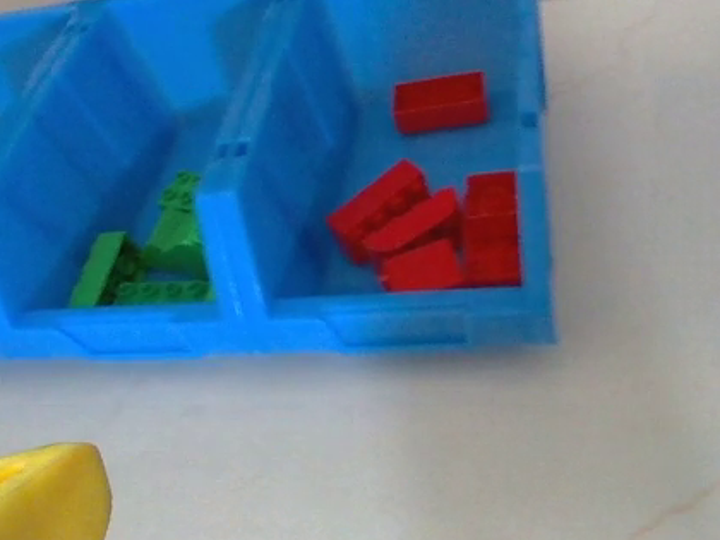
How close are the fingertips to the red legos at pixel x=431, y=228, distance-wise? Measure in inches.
11.2 in
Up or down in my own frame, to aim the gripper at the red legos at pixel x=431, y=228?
down
